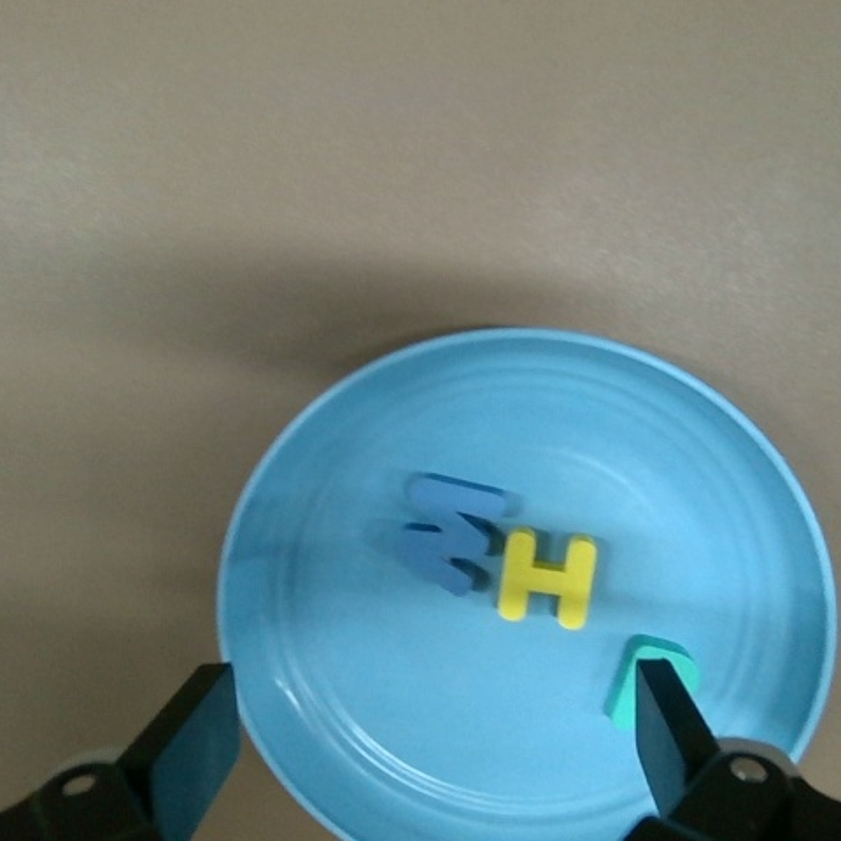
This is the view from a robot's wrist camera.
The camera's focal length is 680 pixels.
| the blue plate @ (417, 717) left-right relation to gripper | left |
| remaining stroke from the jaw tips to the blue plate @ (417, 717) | 7.3 cm |
